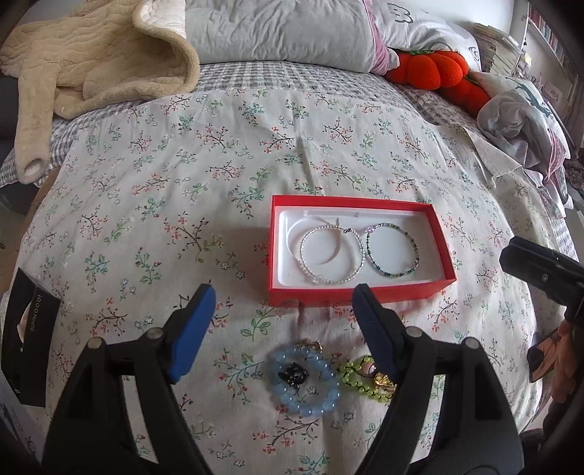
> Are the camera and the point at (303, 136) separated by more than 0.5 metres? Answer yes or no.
No.
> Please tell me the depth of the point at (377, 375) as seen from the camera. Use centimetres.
16.2 centimetres.
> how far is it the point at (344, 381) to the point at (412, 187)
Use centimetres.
I get 28.3 centimetres.
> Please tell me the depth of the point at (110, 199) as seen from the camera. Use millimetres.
255 millimetres or so.
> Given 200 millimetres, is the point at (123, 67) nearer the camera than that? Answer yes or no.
No.
